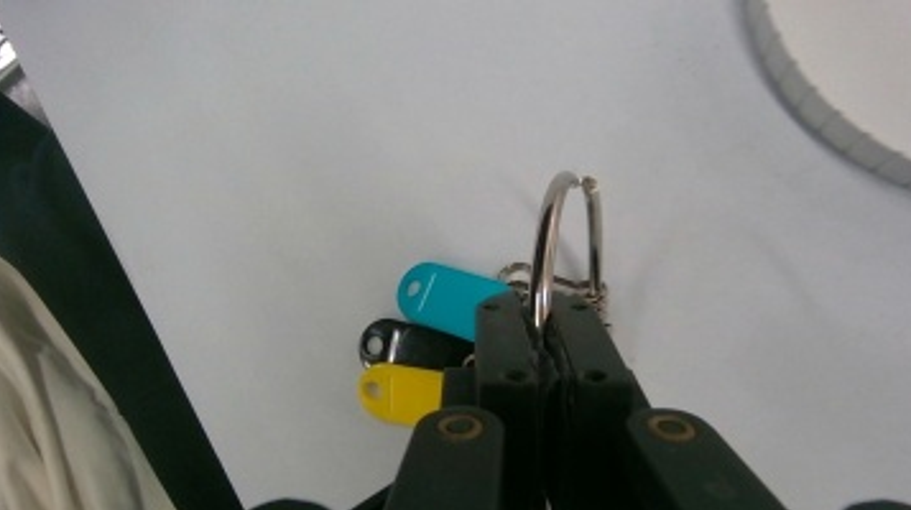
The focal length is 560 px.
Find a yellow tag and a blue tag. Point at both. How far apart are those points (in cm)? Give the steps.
Yellow tag: at (399, 388), depth ≈ 19.5 cm
Blue tag: at (442, 291), depth ≈ 19.1 cm
Offset across the image ≈ 3.7 cm
Depth offset = 19.5 - 19.1 = 0.4 cm
Distance = sqrt(offset across the image^2 + depth offset^2) = sqrt(3.7^2 + 0.4^2) = 3.7 cm
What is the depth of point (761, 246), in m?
0.178
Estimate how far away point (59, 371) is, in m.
0.311
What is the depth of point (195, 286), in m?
0.226
